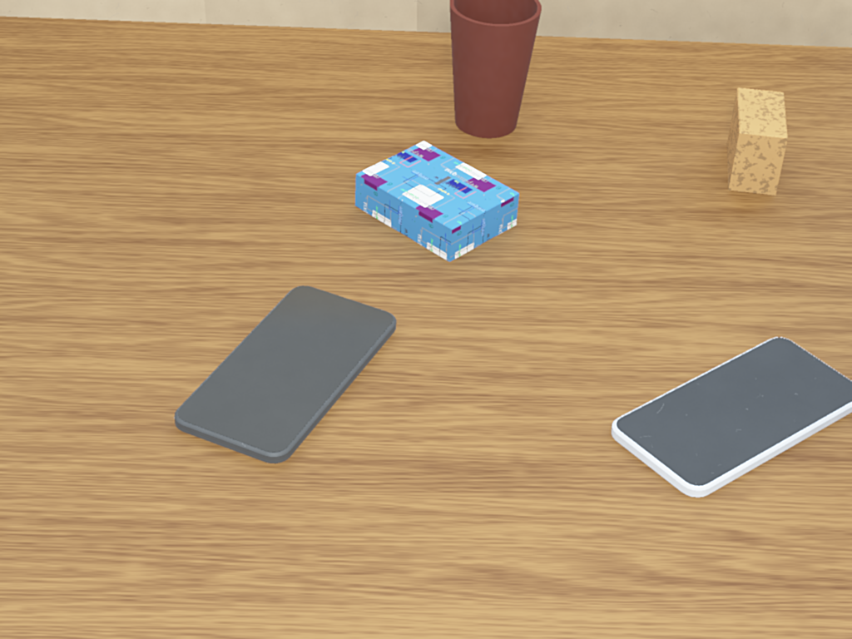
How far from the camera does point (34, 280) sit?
3.485 feet

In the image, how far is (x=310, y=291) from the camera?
105.4cm

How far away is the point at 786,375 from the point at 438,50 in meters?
0.47

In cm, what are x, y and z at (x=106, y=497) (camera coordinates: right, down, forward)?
(-17.5, 9.7, 90.6)

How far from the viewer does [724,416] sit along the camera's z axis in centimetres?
97.6

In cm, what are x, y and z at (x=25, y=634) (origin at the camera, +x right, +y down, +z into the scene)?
(-20.0, 15.7, 82.5)

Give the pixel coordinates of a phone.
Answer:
(285, 374)

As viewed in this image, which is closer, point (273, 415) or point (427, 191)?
point (273, 415)

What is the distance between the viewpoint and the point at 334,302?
3.433ft

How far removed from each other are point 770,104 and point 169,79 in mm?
457

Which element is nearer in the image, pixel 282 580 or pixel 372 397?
pixel 282 580

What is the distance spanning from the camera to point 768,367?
3.332 feet

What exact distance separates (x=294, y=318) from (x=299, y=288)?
0.105 feet

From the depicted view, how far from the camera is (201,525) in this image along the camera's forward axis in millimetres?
893

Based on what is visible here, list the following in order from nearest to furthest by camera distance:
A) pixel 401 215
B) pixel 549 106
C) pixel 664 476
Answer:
pixel 664 476 → pixel 401 215 → pixel 549 106

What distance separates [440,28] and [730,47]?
25.0 cm

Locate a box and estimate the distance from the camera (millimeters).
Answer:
(756,141), 1165 millimeters

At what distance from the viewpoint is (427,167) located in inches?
45.06

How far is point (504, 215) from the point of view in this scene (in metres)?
1.12
